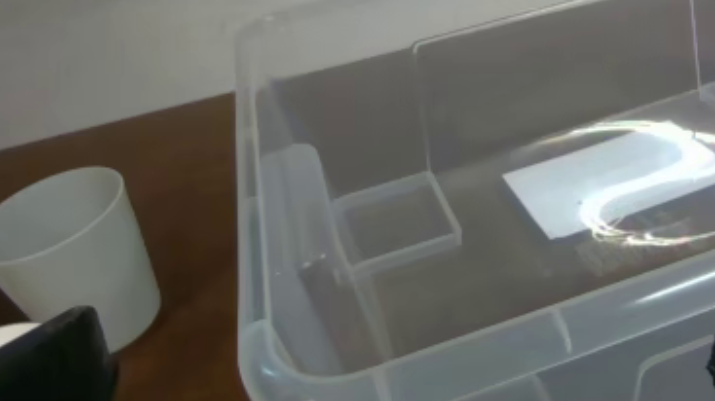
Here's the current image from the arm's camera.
Test item: indicate whether the white plastic cup near (73, 248) is located left or right of the gripper. Left.
How far ahead of your fingertips is the white plastic cup near (73, 248), counting only the way the gripper faces, in cm? ~16.9 cm.
